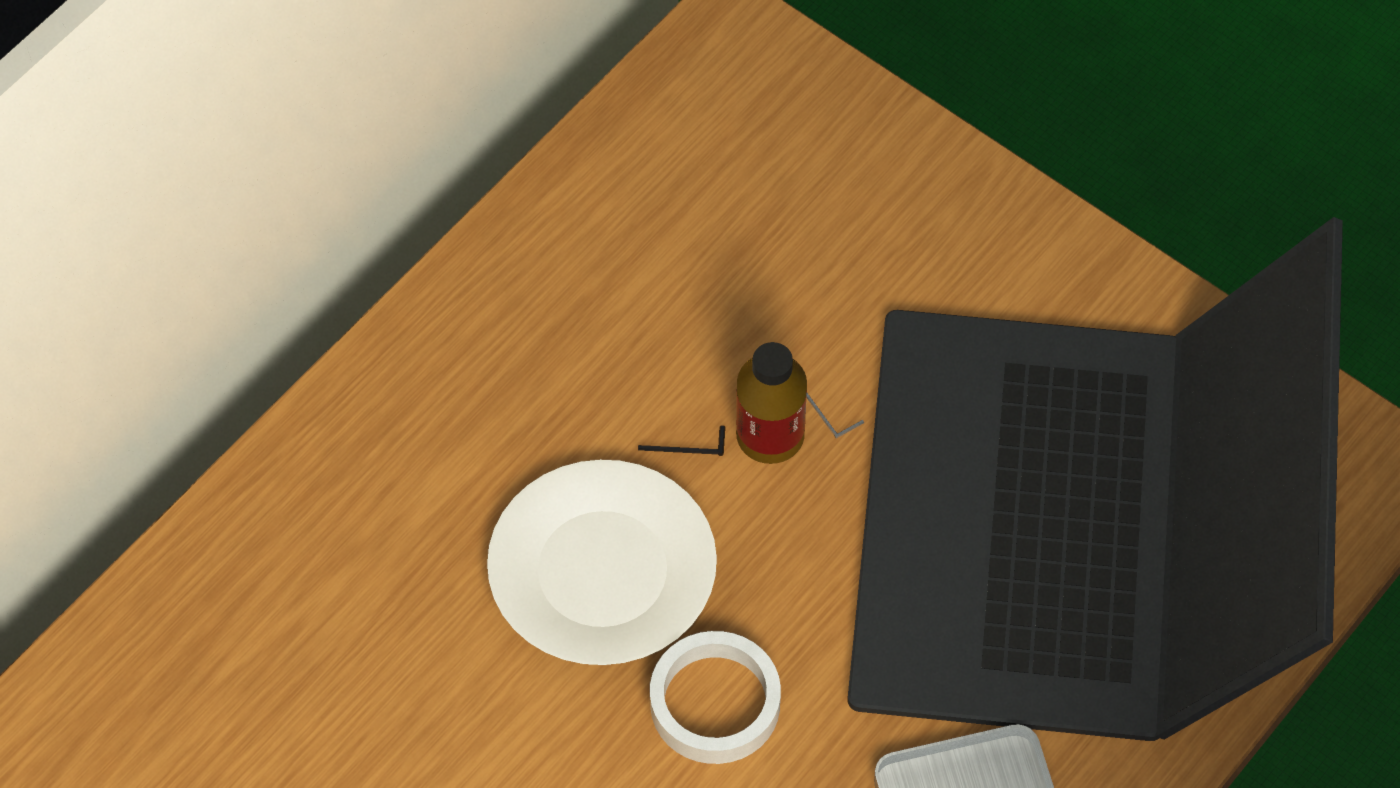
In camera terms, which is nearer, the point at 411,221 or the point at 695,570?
the point at 695,570

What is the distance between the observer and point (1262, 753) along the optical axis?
3460mm

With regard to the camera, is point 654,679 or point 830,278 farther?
point 830,278

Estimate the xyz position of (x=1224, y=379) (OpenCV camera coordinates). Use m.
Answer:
(0.396, -0.011, 2.590)

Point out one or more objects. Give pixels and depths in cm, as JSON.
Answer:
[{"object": "bottle", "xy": [771, 405], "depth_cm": 257.0}]

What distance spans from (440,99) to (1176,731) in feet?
2.528

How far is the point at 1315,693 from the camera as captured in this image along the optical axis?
349.3 cm

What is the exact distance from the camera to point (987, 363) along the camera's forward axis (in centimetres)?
267.3

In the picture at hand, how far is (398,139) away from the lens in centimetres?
271.7

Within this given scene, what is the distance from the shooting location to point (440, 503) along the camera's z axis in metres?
2.627

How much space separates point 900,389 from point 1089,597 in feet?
0.742

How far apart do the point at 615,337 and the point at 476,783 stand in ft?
1.283

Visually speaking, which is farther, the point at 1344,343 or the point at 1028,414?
the point at 1344,343

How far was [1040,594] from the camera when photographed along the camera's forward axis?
2573 mm

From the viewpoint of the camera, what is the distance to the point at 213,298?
261.7 centimetres

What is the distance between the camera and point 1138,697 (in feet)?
8.309

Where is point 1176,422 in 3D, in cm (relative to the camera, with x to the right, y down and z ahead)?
(36.7, 2.2, 263.9)
